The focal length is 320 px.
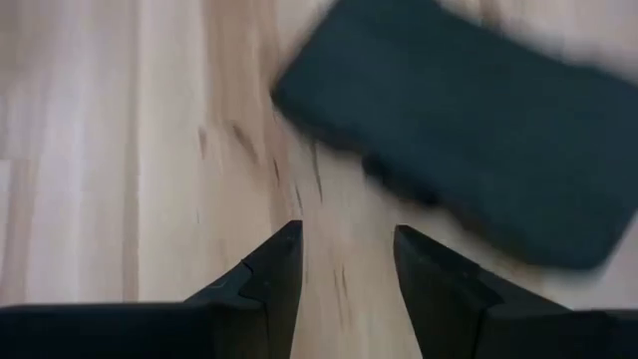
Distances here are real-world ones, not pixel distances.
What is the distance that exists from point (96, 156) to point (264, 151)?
120 mm

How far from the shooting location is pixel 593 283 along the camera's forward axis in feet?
0.487

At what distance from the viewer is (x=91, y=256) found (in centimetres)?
20.4

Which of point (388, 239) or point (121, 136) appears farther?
point (121, 136)

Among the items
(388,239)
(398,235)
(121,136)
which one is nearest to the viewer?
(398,235)

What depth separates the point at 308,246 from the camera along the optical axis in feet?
0.582

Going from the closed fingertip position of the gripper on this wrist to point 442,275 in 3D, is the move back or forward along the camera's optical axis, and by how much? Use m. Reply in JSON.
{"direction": "back", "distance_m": 0.037}

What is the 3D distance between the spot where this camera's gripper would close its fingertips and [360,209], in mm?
67

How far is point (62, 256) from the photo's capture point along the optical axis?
20.8 cm

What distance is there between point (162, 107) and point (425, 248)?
19.2cm

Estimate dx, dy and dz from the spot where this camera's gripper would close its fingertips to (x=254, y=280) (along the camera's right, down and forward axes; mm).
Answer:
(-24, 2, -44)

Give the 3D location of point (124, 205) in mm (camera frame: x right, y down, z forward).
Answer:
(-125, 16, 205)

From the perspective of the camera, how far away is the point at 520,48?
0.140 meters

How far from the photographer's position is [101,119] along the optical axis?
0.716ft

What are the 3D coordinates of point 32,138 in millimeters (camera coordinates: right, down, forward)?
(-205, -31, 228)

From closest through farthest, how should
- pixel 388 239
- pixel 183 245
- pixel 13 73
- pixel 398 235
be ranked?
pixel 398 235, pixel 388 239, pixel 183 245, pixel 13 73

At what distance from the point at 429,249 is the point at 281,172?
0.383 ft

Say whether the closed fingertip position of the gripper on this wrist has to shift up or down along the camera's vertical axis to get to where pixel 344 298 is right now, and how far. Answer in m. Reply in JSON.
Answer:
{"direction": "down", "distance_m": 0.043}

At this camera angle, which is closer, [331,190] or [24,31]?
[331,190]

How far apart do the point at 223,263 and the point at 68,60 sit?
0.192 meters

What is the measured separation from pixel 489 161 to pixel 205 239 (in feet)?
0.510

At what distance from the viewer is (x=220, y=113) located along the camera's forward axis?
0.201m

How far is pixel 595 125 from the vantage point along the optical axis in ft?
0.417

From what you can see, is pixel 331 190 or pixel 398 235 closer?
pixel 398 235

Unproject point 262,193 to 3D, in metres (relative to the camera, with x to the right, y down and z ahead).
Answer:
(-0.034, 0.007, 0.187)

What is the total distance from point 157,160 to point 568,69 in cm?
22.2

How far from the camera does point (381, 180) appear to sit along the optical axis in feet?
0.562
